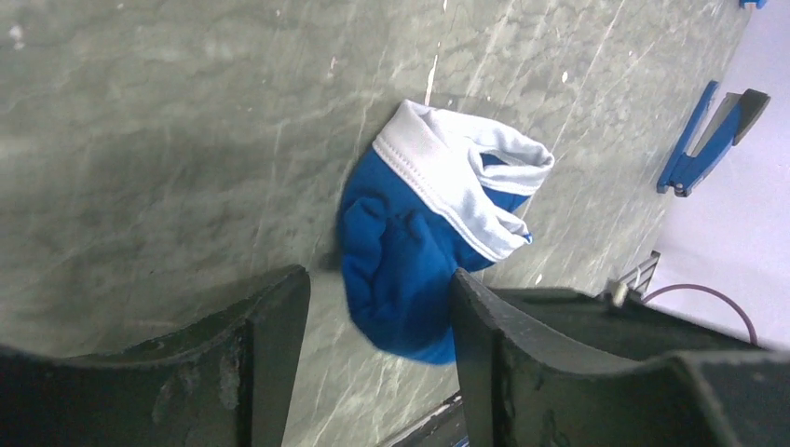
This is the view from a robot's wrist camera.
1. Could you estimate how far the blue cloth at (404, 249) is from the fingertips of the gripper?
Approx. 1.5 centimetres
